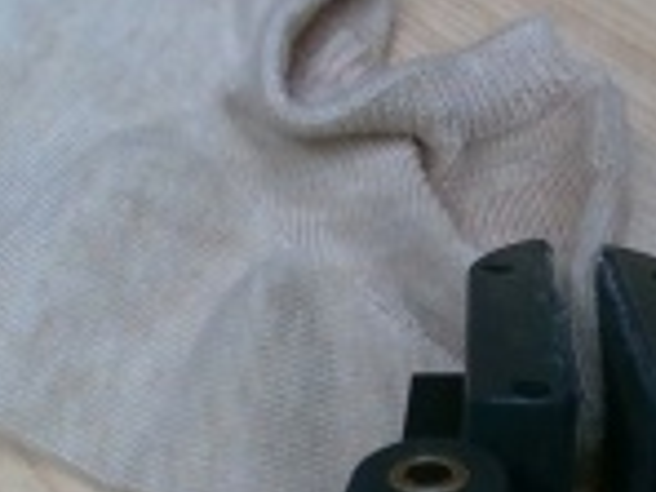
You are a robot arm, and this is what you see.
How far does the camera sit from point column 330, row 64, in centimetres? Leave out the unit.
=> 13.1
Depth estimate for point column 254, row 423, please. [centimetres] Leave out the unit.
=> 9.9
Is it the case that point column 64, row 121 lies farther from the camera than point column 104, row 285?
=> yes
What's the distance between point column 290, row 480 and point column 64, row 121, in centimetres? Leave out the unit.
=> 6.1
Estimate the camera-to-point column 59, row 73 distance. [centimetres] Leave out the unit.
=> 13.8
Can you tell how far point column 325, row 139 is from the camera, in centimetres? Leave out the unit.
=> 11.8
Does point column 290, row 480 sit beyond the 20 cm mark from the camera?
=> no
